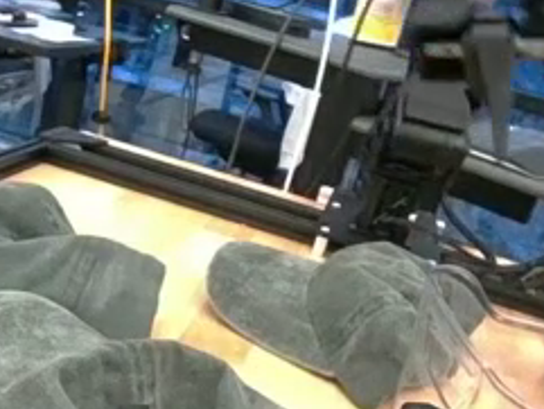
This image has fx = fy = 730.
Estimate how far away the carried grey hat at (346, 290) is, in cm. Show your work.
Actual span ≈ 10.4 cm
Edge pixels: (300, 365), (377, 243)
Span in pixels = sqrt((377 - 300)^2 + (365 - 243)^2) = 144 px
Distance = focal length * actual span / span in pixels = 730 * 10.4 / 144 = 52.7 cm
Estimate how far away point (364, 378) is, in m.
0.474
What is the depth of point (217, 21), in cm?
113.0
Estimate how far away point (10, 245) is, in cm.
43.8
